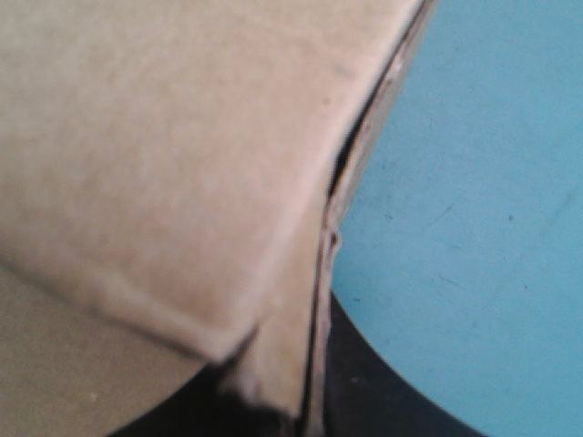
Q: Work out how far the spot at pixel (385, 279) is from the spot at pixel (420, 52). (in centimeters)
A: Roughly 14.6 cm in a straight line.
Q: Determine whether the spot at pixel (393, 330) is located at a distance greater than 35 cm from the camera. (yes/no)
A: no
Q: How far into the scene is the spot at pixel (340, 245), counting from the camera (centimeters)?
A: That's 27.5 cm.
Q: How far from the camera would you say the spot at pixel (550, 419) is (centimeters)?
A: Around 26.3 cm.
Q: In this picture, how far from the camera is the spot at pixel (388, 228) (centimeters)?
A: Approximately 27.8 cm.
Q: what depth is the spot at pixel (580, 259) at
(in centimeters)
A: I'd estimate 27.4 cm.
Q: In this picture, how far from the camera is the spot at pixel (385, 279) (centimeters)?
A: The depth is 27.4 cm.
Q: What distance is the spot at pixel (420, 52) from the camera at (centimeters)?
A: Around 29.0 cm.
